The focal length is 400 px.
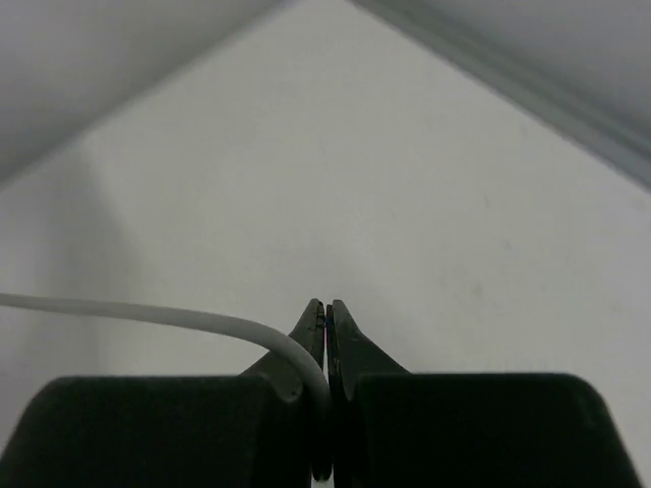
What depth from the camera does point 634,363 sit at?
9.92 inches

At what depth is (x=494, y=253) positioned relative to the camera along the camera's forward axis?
305 millimetres

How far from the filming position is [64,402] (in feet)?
0.107

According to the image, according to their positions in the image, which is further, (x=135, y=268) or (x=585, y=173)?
(x=135, y=268)

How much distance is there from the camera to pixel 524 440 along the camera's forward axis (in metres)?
0.030

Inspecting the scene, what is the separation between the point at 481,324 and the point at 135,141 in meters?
0.419

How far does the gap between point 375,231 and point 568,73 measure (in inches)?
9.72

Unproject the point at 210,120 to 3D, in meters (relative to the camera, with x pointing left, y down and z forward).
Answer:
(0.136, -0.142, 0.450)

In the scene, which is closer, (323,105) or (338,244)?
(338,244)

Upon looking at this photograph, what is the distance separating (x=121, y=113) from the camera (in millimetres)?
495

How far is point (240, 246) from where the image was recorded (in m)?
0.362

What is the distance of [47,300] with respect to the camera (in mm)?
377

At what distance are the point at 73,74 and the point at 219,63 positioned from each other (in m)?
0.234

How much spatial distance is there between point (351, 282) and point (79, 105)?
1.732 ft

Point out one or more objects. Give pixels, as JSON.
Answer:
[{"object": "cable", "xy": [153, 313]}]

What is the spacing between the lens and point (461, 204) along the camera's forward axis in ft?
1.084

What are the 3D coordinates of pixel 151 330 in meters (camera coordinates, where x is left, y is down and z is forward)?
(0.154, 0.072, 0.342)

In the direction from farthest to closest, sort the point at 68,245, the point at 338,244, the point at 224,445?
the point at 68,245 > the point at 338,244 > the point at 224,445
